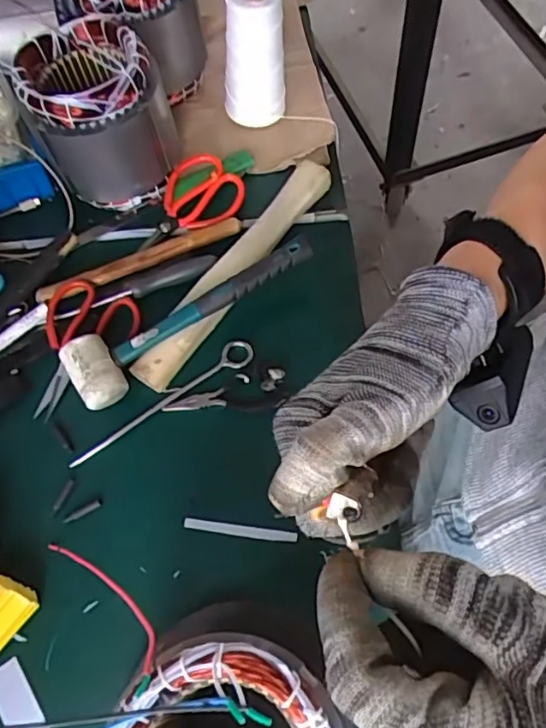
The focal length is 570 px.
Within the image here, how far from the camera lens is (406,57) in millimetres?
1201

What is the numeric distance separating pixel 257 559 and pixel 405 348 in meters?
0.364

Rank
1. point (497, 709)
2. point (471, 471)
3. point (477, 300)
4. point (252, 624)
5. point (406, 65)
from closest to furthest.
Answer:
point (497, 709), point (477, 300), point (471, 471), point (252, 624), point (406, 65)

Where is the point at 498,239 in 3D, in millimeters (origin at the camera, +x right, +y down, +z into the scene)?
(110, -61, 278)

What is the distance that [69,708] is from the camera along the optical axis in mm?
485

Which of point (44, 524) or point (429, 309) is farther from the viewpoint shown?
point (44, 524)

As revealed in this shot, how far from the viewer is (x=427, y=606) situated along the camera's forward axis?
6.98 inches

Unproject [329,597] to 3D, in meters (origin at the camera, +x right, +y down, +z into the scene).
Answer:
(0.018, 0.075, 0.183)

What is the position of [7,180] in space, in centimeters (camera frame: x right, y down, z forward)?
(-31.4, -21.6, 68.6)

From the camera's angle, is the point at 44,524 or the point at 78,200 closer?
the point at 44,524

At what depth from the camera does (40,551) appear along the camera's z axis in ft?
1.810

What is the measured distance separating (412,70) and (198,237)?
85.7cm

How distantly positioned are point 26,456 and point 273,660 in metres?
0.360

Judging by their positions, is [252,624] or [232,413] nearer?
[252,624]

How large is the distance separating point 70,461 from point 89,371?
9.5 cm

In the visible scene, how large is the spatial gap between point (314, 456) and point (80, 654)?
0.420m

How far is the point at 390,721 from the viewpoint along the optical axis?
15.6 centimetres

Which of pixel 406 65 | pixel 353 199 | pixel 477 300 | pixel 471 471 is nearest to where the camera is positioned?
pixel 477 300

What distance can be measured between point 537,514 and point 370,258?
1.303 metres

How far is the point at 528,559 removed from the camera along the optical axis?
34.2 centimetres

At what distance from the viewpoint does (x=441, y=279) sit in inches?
9.85

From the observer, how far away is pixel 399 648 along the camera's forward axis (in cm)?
18.7

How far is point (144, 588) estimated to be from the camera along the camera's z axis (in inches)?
20.70
